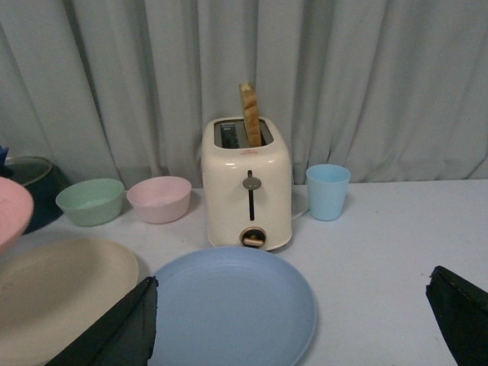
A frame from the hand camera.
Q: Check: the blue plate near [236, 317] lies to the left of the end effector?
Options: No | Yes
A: Yes
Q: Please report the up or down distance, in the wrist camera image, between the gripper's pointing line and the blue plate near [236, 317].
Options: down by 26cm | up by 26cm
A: down by 26cm
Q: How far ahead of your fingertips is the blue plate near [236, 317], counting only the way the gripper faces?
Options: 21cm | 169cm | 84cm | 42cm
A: 21cm
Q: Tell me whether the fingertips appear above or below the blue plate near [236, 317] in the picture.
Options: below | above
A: above
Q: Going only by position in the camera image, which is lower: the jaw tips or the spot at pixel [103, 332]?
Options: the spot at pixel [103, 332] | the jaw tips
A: the spot at pixel [103, 332]
